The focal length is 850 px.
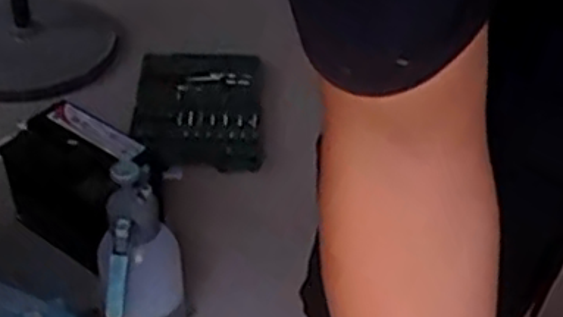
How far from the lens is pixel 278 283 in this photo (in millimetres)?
1372

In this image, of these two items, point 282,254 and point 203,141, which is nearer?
point 282,254

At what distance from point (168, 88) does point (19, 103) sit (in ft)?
1.03

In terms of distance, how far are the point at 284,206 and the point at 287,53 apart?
425 millimetres

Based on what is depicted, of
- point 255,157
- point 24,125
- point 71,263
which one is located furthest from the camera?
point 255,157

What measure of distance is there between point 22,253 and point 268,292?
0.39 metres

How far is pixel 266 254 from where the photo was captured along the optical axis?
1.42 meters

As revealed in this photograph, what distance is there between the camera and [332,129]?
1.466 feet

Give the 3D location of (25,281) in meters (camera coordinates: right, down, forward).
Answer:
(-0.381, 0.183, 1.246)

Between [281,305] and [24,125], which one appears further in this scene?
[24,125]

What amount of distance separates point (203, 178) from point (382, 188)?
1177mm

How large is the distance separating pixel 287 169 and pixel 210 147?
173 mm

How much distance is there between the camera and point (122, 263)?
1.12 m

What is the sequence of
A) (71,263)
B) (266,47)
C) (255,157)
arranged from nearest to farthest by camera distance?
(71,263) < (255,157) < (266,47)

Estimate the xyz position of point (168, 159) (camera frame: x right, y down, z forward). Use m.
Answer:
(-0.215, 0.001, 1.606)

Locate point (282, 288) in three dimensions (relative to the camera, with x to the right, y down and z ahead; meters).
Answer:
(0.002, 0.210, 1.361)

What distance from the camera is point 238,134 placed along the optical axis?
5.547ft

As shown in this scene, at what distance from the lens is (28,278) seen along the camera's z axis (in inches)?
49.31

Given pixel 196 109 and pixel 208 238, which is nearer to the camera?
pixel 208 238

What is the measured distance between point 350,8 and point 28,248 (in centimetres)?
100.2

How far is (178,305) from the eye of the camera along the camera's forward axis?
50.98 inches

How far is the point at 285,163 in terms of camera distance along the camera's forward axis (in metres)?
1.59

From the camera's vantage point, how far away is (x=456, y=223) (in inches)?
17.79
